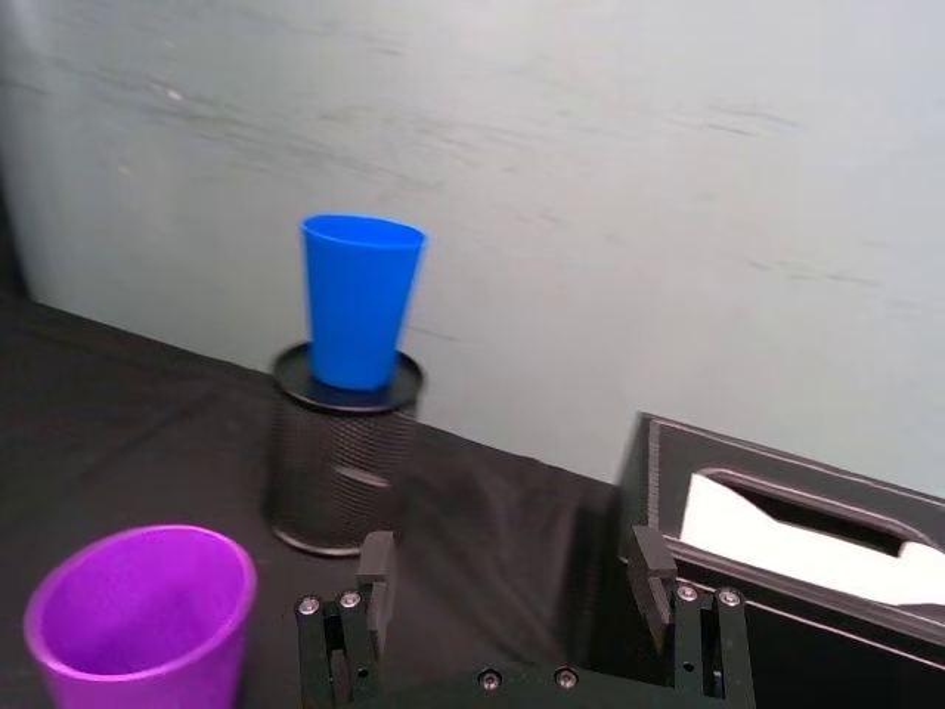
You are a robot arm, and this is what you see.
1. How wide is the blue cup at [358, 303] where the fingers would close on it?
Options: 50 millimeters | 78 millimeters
50 millimeters
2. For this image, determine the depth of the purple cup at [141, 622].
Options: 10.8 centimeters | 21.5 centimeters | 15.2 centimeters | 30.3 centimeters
21.5 centimeters
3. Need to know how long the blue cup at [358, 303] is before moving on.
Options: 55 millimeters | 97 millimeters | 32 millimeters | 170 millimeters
97 millimeters
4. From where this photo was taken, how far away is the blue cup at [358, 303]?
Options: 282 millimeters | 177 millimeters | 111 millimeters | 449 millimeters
282 millimeters
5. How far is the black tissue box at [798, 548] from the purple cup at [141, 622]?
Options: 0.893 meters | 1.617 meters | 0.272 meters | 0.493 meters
0.272 meters
